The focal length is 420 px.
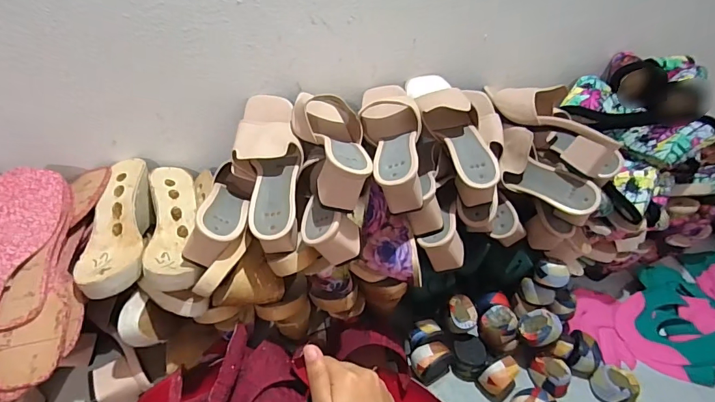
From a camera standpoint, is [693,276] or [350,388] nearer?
[350,388]

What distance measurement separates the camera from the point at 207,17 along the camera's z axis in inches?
21.92

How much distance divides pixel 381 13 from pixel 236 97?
0.824 feet

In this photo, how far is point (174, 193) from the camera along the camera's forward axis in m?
0.619

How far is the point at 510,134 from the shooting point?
655 mm

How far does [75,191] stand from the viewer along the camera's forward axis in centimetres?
60.4

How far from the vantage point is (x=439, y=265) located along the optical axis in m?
0.595

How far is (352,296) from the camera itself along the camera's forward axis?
626 mm

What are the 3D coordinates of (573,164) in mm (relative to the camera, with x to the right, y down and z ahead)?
(314, -53, 606)

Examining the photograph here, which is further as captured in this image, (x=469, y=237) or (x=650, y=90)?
(x=650, y=90)

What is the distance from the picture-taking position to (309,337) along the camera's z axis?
66.5 centimetres

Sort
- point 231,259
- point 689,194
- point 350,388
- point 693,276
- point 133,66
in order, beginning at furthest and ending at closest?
point 693,276 → point 689,194 → point 133,66 → point 231,259 → point 350,388

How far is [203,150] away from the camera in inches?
26.35

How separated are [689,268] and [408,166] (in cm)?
77.4

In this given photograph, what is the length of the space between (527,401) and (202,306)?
1.519 ft

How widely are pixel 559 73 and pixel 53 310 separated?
86.8 centimetres

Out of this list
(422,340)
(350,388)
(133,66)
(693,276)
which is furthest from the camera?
(693,276)

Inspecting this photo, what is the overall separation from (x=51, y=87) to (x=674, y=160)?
37.73 inches

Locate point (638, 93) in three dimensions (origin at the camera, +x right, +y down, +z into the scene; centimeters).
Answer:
(51.1, -19.6, 75.7)

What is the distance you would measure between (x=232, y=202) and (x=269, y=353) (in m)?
0.216

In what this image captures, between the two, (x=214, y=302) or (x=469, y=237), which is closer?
(x=214, y=302)

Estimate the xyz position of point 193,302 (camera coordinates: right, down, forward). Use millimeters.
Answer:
(-207, 129, 527)

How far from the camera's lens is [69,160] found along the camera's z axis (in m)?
0.625
